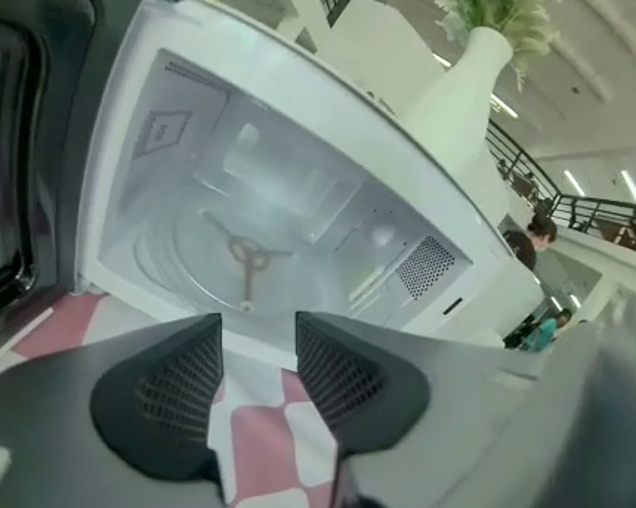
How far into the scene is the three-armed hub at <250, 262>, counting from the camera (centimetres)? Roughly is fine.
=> The three-armed hub at <250, 262> sits about 29 centimetres away.
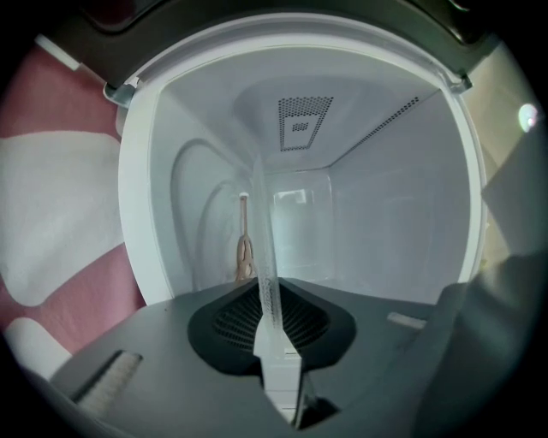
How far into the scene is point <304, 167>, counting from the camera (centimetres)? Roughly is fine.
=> Point <304, 167> sits about 26 centimetres away.
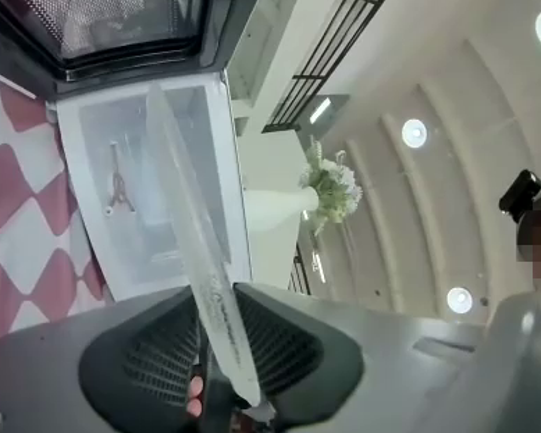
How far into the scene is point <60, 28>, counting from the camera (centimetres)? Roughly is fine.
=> Point <60, 28> sits about 7 centimetres away.
